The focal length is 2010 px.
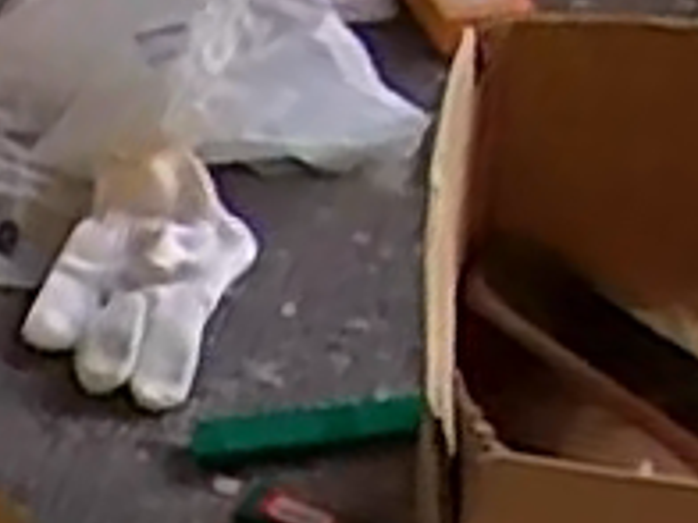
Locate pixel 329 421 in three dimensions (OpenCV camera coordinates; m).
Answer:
(-0.009, 0.074, 0.939)

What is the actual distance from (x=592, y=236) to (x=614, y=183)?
28 millimetres

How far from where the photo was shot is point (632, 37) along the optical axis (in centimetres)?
83.5

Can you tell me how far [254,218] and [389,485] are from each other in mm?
200

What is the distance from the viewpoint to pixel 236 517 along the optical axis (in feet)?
2.944

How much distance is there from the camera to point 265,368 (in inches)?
38.63

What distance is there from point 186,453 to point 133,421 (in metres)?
0.035

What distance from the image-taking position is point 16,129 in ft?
3.649

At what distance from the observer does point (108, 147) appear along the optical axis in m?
1.069

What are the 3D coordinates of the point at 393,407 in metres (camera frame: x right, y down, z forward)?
(0.020, 0.068, 0.942)

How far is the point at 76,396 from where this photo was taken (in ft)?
3.128

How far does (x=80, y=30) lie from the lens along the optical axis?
1.157m

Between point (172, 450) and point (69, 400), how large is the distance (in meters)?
0.059

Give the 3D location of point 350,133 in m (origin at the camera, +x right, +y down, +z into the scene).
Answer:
(0.001, -0.070, 1.096)

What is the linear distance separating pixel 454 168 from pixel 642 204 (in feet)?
0.514

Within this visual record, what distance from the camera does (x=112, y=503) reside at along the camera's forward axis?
2.967ft

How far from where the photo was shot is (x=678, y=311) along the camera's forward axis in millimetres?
894
